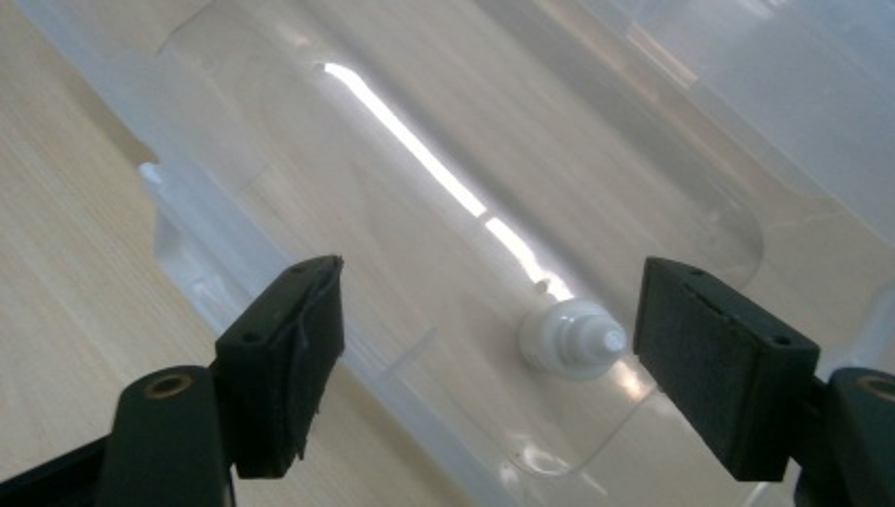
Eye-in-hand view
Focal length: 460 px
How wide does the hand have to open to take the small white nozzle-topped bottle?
0.042 m
